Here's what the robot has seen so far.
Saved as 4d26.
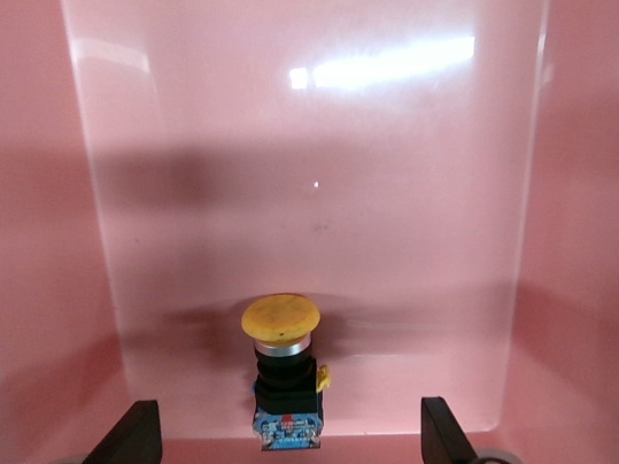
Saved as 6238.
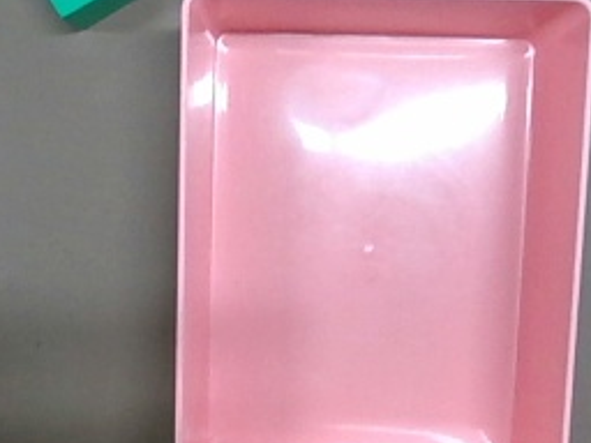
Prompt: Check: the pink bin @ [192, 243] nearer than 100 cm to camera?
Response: yes

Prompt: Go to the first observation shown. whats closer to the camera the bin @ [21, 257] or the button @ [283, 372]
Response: the bin

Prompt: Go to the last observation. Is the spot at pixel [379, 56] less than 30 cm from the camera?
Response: no

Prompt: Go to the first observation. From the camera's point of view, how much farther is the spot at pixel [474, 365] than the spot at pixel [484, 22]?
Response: ~5 cm

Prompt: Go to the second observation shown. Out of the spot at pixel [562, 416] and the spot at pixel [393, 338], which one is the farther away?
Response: the spot at pixel [393, 338]

